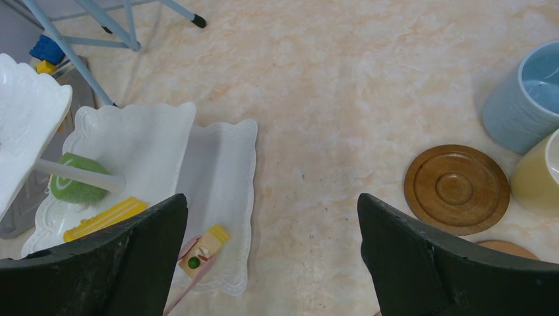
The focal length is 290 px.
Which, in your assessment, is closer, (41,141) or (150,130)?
(41,141)

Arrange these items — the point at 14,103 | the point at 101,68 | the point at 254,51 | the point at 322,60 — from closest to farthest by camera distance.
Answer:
the point at 14,103 < the point at 322,60 < the point at 254,51 < the point at 101,68

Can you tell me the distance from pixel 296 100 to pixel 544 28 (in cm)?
34.2

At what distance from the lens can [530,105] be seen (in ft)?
0.90

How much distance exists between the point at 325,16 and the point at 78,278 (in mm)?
517

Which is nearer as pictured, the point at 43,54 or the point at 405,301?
the point at 405,301

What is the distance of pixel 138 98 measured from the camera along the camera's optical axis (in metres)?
0.56

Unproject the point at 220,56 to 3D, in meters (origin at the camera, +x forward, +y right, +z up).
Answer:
(0.527, -0.110, 0.192)

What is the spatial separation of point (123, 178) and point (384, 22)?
44.0 centimetres

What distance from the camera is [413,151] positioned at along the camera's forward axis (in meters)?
0.37

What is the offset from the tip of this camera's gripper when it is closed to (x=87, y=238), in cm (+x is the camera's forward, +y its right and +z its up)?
(-6.0, -5.7, -0.4)

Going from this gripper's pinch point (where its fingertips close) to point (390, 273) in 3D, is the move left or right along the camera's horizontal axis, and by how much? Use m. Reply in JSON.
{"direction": "right", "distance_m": 0.046}

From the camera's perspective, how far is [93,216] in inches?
11.37

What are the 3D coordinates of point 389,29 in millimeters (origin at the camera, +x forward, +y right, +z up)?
(441, 171, 203)

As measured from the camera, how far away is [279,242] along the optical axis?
1.266ft

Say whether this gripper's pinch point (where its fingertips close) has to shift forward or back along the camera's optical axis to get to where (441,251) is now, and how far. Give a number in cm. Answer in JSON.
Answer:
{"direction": "back", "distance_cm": 7.3}

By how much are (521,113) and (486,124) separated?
62 mm

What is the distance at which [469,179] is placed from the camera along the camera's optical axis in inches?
13.26

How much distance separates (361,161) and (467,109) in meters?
0.15

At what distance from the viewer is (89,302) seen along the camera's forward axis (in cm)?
7.1

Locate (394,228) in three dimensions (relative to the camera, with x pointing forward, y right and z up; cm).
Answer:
(10.3, 4.2, -2.5)

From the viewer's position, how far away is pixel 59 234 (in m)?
0.33

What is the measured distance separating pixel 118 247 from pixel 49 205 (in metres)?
0.34

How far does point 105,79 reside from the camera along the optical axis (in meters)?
0.60

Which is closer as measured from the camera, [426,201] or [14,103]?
[14,103]

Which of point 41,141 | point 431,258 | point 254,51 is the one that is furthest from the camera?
point 254,51

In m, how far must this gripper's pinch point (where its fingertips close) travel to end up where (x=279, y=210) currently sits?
0.26
